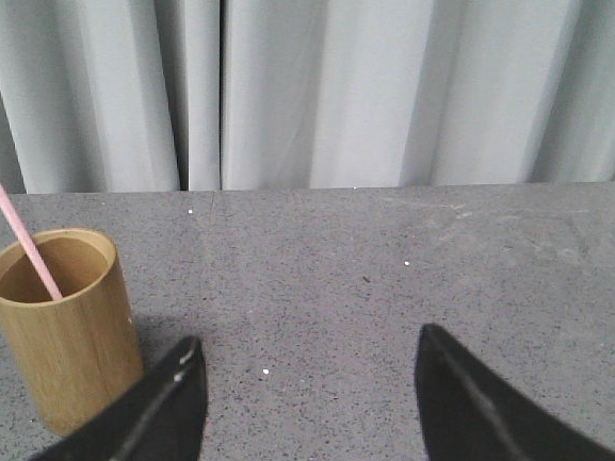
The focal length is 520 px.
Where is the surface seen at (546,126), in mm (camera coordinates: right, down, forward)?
(317, -139, 701)

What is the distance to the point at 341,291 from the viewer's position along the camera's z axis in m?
0.520

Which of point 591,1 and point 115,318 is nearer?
point 115,318

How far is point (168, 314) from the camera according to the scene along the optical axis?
0.487m

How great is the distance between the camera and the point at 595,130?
695 millimetres

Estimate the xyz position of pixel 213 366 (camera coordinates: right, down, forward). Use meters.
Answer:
(-0.078, 0.113, 0.436)

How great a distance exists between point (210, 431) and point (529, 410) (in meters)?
0.346

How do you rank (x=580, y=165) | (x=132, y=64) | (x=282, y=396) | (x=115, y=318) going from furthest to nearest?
(x=580, y=165) → (x=132, y=64) → (x=282, y=396) → (x=115, y=318)

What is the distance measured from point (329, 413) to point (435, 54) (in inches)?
16.82

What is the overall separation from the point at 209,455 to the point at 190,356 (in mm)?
306

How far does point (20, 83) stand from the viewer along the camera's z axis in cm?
58.4

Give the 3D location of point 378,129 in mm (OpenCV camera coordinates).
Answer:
(90, -128, 661)

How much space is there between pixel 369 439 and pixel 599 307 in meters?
0.278

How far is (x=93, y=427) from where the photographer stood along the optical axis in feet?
0.255

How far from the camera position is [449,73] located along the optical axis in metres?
0.653

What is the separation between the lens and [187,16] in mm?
558

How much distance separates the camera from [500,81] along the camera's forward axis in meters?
0.649

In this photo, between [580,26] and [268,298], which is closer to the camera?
[268,298]

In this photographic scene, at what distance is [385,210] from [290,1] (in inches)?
10.37

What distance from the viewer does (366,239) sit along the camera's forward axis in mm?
595

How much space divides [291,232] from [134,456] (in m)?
0.531

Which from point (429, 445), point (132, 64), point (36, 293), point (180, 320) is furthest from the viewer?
point (132, 64)

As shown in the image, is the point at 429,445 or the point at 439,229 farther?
the point at 439,229
